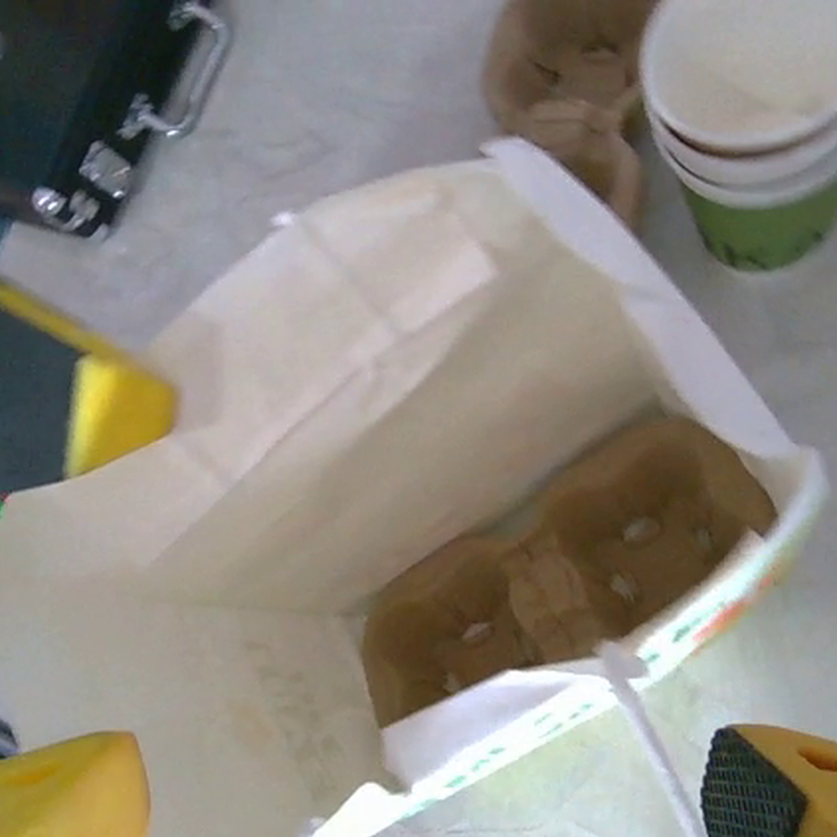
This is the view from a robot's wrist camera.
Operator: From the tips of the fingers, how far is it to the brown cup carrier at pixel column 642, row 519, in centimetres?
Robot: 31.6 centimeters.
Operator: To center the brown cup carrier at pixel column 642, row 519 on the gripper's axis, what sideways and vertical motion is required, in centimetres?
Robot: Right 11.1 centimeters, down 11.7 centimeters.
